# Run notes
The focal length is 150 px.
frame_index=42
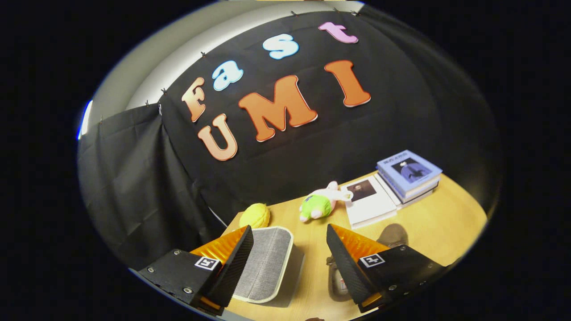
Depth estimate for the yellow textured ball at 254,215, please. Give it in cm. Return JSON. {"answer_cm": 60.6}
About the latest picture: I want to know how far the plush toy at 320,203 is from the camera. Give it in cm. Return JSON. {"answer_cm": 48.1}
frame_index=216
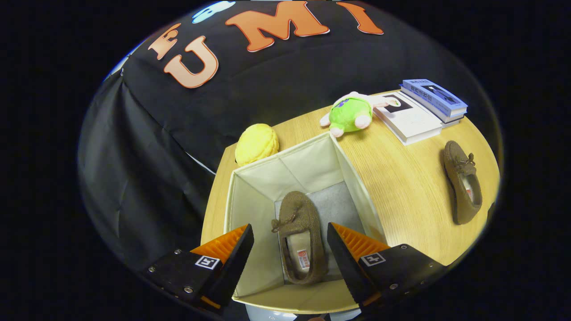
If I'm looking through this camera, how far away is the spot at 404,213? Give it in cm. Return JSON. {"answer_cm": 21.1}
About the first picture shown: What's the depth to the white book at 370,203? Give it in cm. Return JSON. {"answer_cm": 44.0}
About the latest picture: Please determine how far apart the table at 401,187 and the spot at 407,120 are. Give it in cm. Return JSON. {"answer_cm": 23.7}
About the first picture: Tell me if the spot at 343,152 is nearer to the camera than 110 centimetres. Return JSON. {"answer": true}
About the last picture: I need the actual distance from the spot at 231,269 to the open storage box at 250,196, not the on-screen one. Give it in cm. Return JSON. {"answer_cm": 19.6}
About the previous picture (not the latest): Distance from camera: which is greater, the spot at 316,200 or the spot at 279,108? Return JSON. {"answer": "spot at 279,108"}
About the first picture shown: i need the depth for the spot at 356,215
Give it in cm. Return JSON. {"answer_cm": 42.4}
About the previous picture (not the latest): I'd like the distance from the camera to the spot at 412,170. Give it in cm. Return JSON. {"answer_cm": 36.7}
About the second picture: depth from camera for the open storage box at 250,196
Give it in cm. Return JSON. {"answer_cm": 26.1}
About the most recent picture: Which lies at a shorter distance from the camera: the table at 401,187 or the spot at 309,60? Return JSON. {"answer": "table at 401,187"}
